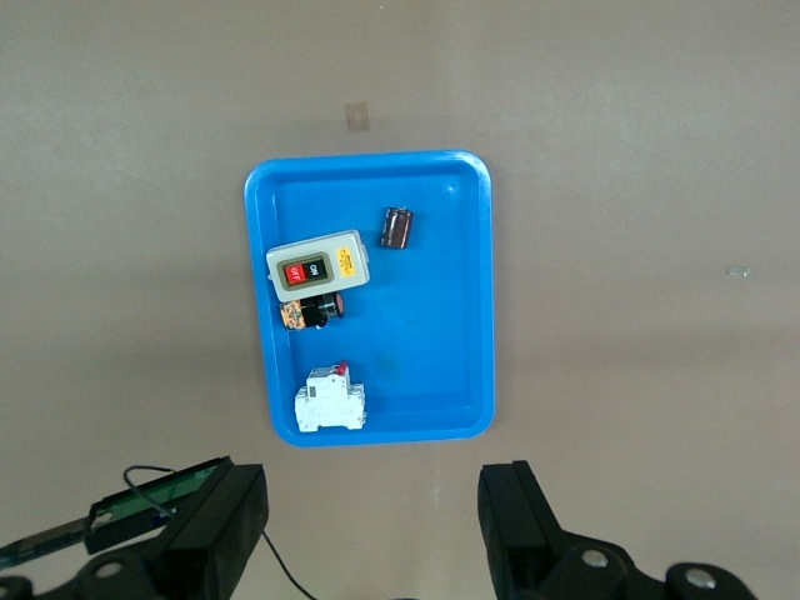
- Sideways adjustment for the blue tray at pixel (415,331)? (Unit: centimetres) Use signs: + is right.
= 2
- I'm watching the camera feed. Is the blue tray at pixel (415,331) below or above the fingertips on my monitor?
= above
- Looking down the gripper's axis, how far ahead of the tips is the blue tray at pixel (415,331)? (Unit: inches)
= 16
